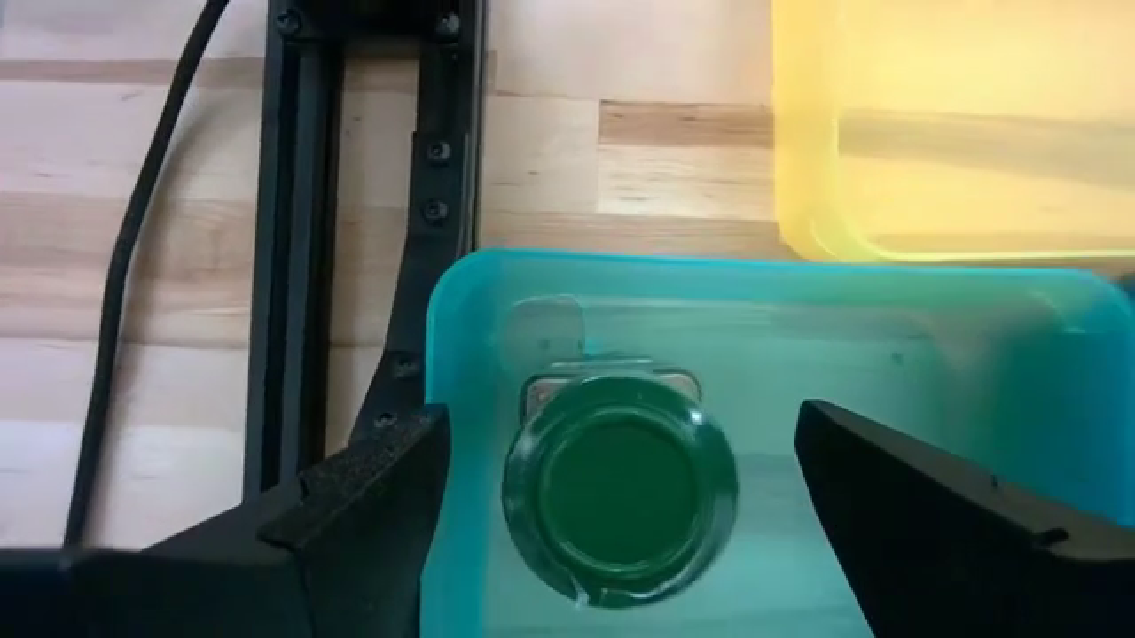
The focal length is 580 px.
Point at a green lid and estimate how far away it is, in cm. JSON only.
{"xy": [619, 488], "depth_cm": 10.7}
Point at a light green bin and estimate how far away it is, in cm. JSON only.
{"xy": [994, 408], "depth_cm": 21.1}
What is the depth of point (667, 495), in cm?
10.7
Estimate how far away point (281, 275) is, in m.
0.20
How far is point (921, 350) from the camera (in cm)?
21.3
